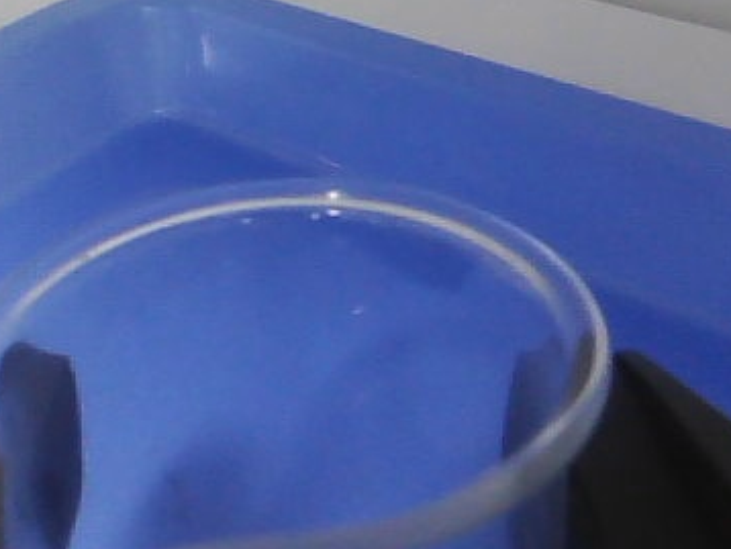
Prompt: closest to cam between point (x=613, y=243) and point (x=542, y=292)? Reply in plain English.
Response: Looks like point (x=542, y=292).

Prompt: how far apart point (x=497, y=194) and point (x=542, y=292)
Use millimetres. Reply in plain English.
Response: approx 114 millimeters

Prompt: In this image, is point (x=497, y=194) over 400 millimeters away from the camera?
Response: no

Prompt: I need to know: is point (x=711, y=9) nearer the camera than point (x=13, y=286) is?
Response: no

